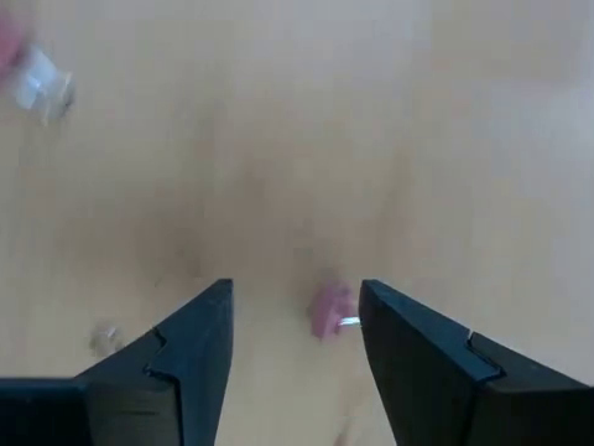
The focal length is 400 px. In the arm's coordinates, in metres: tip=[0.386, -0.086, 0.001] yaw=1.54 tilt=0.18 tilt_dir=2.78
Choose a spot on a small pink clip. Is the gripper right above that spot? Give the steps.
Small pink clip: at (329, 309)
Spot straight below the gripper: (289, 284)
Error right in the image ≈ 0.013 m
Error up in the image ≈ -0.008 m
Image right, in the arm's axes = (cos(yaw), sin(yaw)) = (cos(1.54), sin(1.54)) = (0.031, 1.000)
Image up, in the arm's axes = (-sin(yaw), cos(yaw)) = (-1.000, 0.031)
Move = error right × image right + error up × image up = 0.013 × (0.031, 1.000) + (-0.008) × (-1.000, 0.031) = (0.008, 0.013) m
Goal = tip + move = (0.386, -0.086) + (0.008, 0.013) = (0.394, -0.073) m
Length of the move = √(0.008² + 0.013²) = 0.015 m
Lined up (within 0.02 m)? 0.015 < 0.02, so yes
